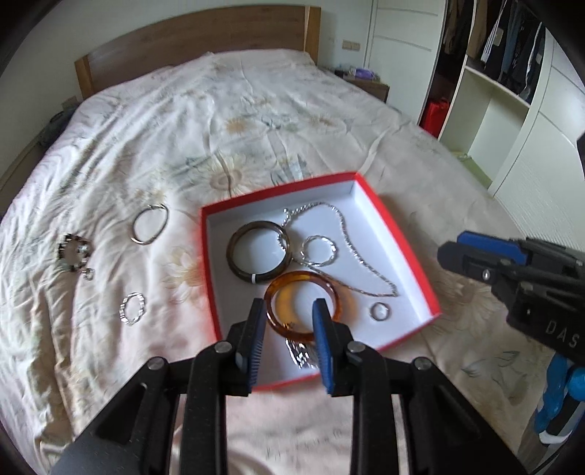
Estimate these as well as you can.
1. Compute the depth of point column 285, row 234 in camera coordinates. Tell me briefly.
Roughly 26.3 centimetres.
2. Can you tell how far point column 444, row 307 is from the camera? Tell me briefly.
Roughly 22.1 centimetres from the viewpoint.
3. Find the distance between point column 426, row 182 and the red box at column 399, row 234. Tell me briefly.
About 19.5 centimetres, straight-line.
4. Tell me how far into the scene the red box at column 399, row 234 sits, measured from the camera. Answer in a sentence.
I'd estimate 22.6 centimetres.
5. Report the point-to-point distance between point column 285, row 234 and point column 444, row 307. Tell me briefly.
Around 21.9 centimetres.
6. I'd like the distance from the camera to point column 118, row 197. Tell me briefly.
30.0 centimetres, roughly.
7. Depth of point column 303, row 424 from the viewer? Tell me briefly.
Looks like 15.5 centimetres.
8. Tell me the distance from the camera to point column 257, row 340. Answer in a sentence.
It's 9.1 centimetres away.
